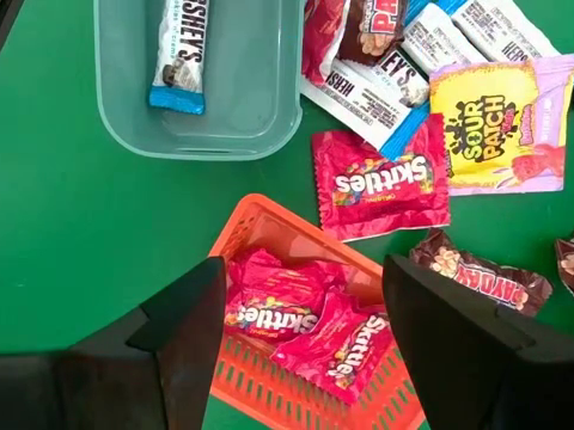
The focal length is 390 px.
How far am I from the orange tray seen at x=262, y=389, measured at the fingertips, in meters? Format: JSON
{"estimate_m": 0.161}

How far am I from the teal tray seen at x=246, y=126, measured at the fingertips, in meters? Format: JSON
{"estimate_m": 0.162}

